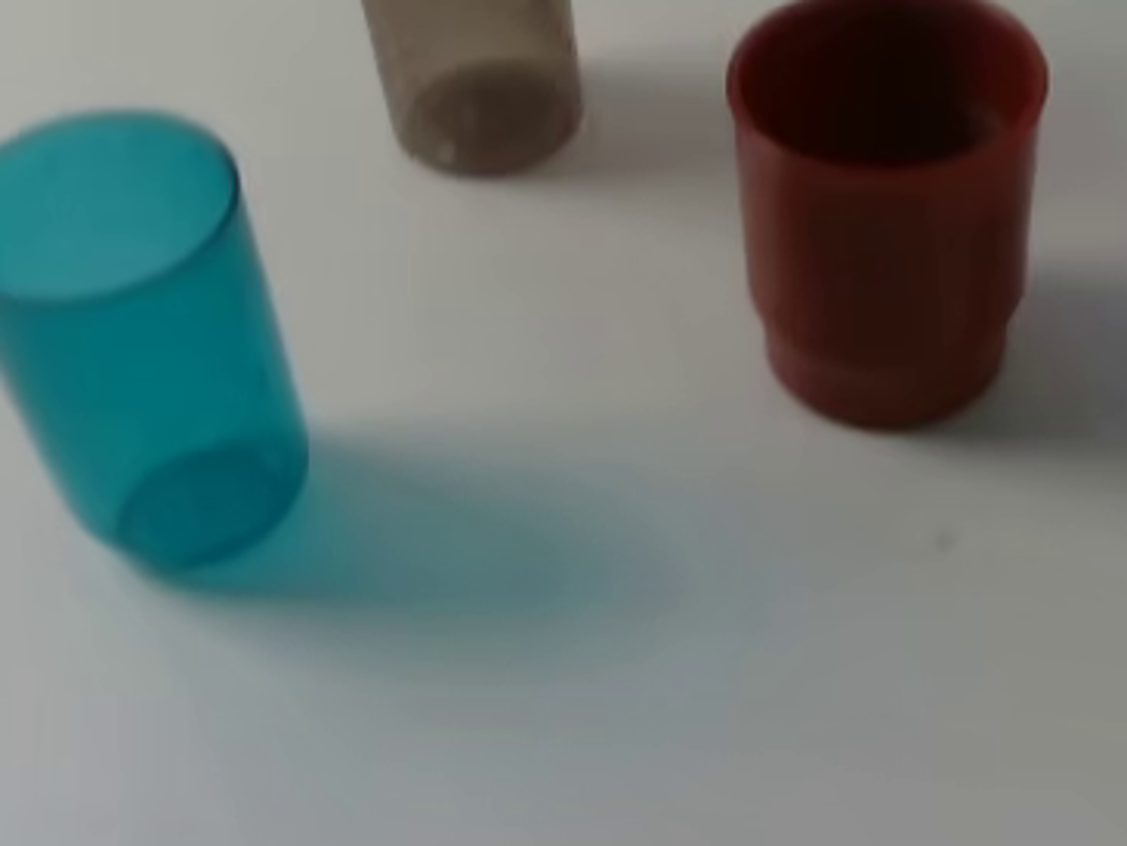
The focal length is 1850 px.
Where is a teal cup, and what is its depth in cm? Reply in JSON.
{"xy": [125, 335], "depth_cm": 43.0}
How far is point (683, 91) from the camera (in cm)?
61.9
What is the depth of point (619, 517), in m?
0.50
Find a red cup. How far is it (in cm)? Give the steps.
Position in the image: (887, 202)
Edges: (739, 189), (1030, 221)
Size in the image = sqrt((1030 - 739)^2 + (221 - 189)^2) = 293 px
True size: about 7.7 cm
Distance from the camera = focal length * true size / size in the image = 1850 * 7.7 / 293 = 48.6 cm
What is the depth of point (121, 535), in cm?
48.1
